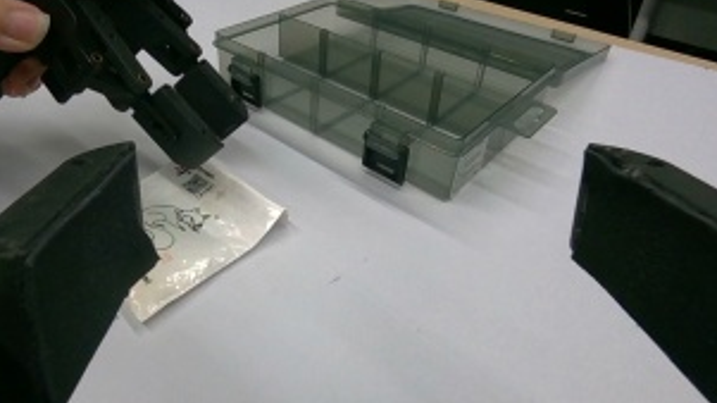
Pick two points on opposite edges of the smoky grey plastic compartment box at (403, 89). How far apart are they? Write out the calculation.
True span ≈ 21.6 cm
Endpoints: (214, 41), (542, 125)
Span in pixels = √((542 - 214)² + (125 - 41)²) = 339 px
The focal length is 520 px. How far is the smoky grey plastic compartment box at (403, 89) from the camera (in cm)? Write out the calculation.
Distance = focal length × true span / span in pixels = 520 × 21.6 / 339 = 33.1 cm
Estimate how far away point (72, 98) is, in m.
0.361
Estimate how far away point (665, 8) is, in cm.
148.5
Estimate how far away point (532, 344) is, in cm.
20.7
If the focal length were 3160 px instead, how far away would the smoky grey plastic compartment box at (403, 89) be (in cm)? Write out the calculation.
Distance = focal length × true span / span in pixels = 3160 × 21.6 / 339 = 201.3 cm
